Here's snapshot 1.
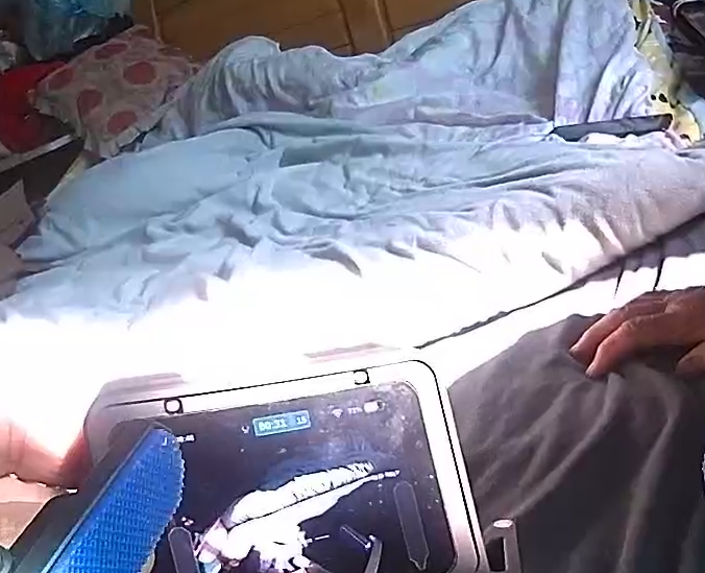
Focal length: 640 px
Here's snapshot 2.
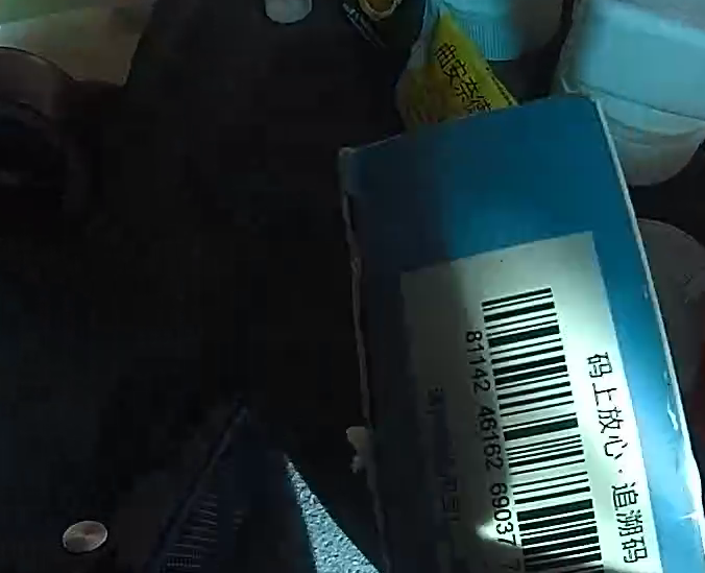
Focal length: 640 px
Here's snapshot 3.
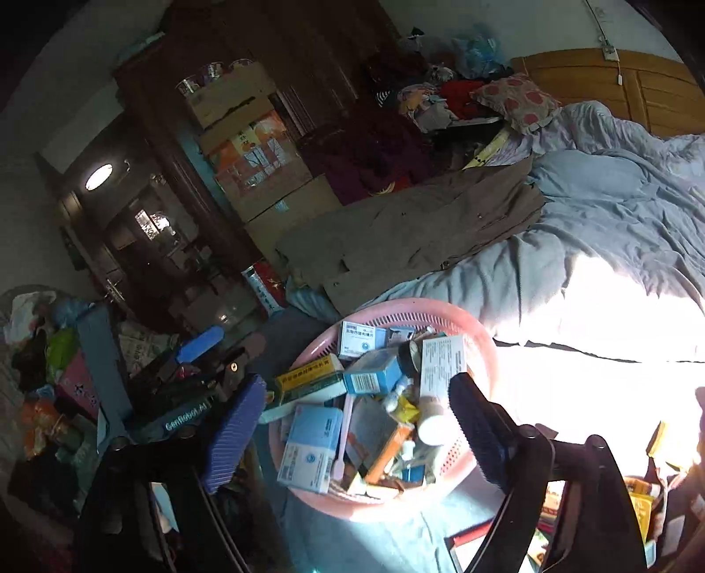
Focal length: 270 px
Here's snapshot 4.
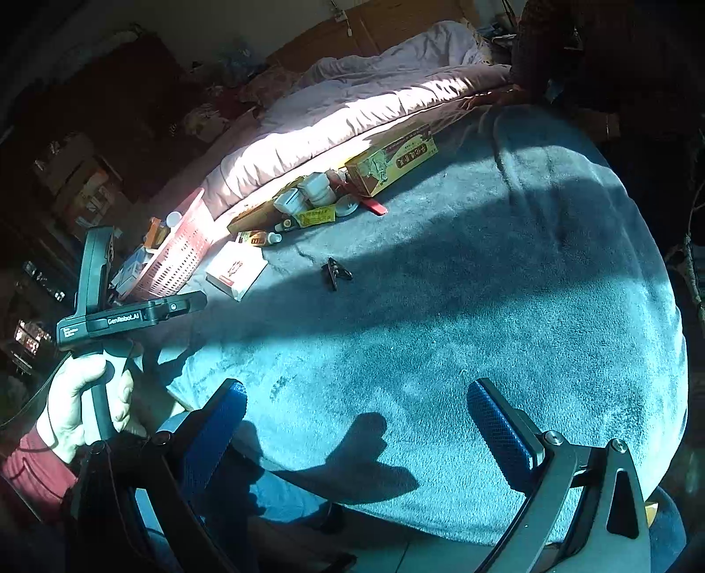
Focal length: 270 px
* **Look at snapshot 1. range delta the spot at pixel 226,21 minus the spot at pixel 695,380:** 55 inches.
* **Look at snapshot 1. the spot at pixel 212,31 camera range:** 70 inches.
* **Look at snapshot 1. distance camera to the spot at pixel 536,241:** 21 inches.
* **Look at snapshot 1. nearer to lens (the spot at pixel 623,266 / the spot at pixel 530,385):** The spot at pixel 530,385.
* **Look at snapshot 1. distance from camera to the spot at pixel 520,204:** 22 inches.
